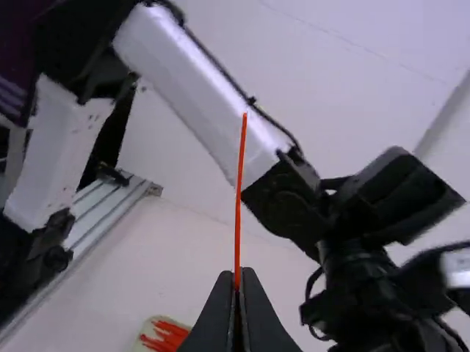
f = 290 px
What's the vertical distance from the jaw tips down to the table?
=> 0.404 m
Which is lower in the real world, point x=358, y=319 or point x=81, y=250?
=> point x=81, y=250
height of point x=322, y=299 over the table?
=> 0.353 m
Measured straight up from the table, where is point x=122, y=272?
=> 0.000 m
